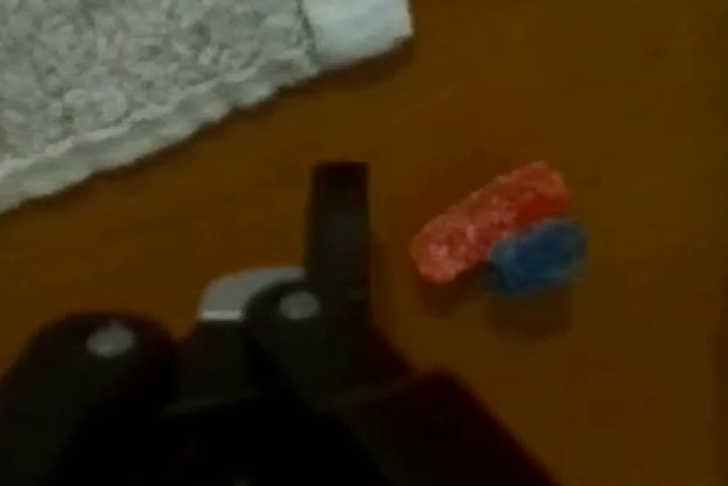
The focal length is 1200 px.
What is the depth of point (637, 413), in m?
0.211
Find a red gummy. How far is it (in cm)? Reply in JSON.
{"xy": [524, 198], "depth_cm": 18.5}
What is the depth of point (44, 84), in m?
0.167
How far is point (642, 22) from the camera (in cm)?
18.2
